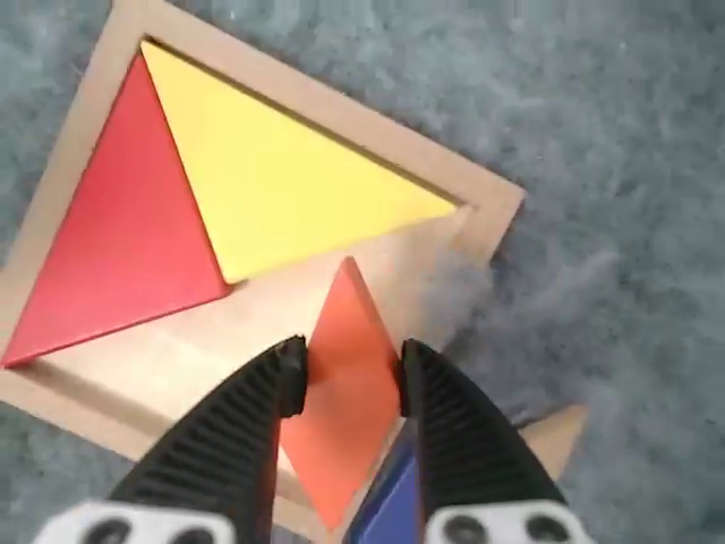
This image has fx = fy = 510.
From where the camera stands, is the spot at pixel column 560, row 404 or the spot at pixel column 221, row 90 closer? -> The spot at pixel column 221, row 90 is closest.
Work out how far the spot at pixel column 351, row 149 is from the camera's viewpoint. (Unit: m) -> It's roughly 0.142 m from the lens.
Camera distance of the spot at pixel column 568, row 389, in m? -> Its depth is about 0.161 m.
